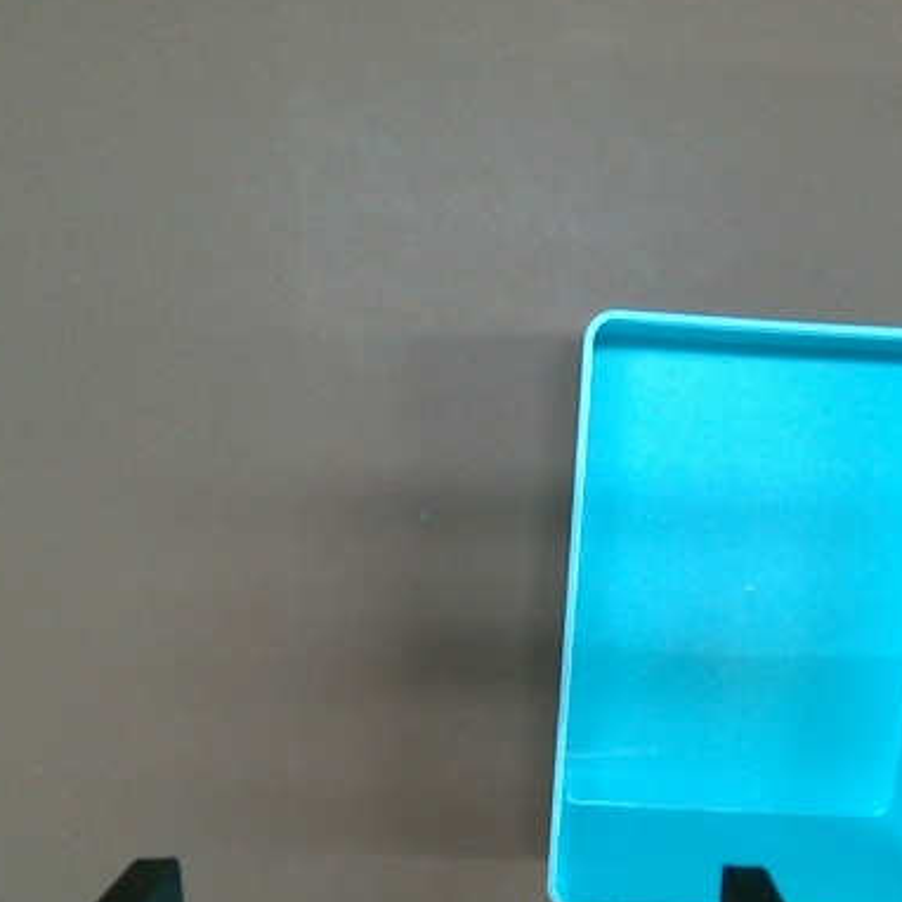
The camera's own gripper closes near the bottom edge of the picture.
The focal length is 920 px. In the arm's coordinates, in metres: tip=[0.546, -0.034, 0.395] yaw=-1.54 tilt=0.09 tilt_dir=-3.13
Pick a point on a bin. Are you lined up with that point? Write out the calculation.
Bin: at (799, 600)
Going straight down, the gripper lands at: (496, 522)
Offset right in the image ≈ 0.185 m
Offset up in the image ≈ -0.053 m
Image right, in the arm's axes = (cos(yaw), sin(yaw)) = (cos(-1.54), sin(-1.54)) = (0.031, -1.000)
Image up, in the arm's axes = (-sin(yaw), cos(yaw)) = (1.000, 0.031)
Move = offset right · image right + offset up · image up = 0.185 · (0.031, -1.000) + (-0.053) · (1.000, 0.031) = (-0.047, -0.187) m
Target = tip + move = (0.546, -0.034) + (-0.047, -0.187) = (0.499, -0.221) m
Distance to move = √((-0.047)² + (-0.187)²) = 0.193 m
Lined up (within 0.02 m)? 0.193 ≥ 0.02, so no
